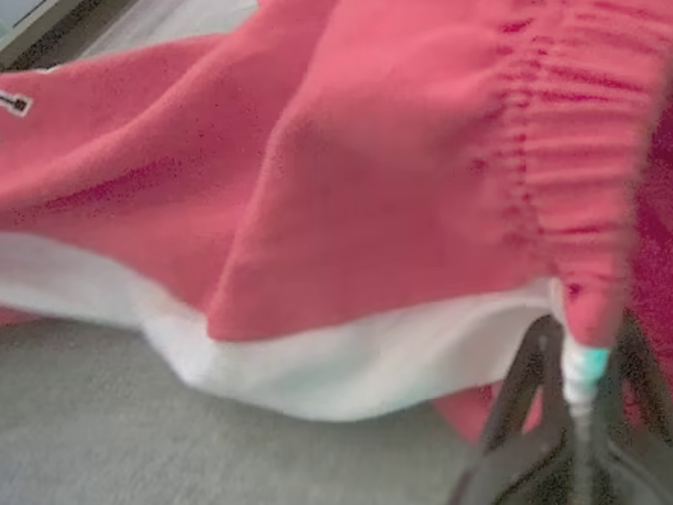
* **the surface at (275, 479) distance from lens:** 15 cm
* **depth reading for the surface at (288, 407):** 15 cm
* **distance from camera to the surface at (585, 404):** 8 cm
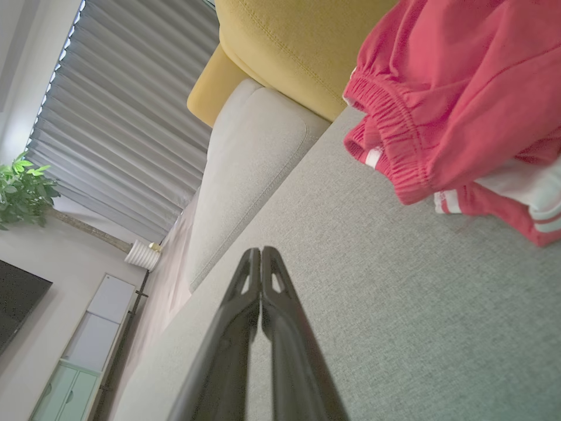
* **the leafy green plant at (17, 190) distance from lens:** 283 cm
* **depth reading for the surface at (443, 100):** 15 cm
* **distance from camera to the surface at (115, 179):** 382 cm
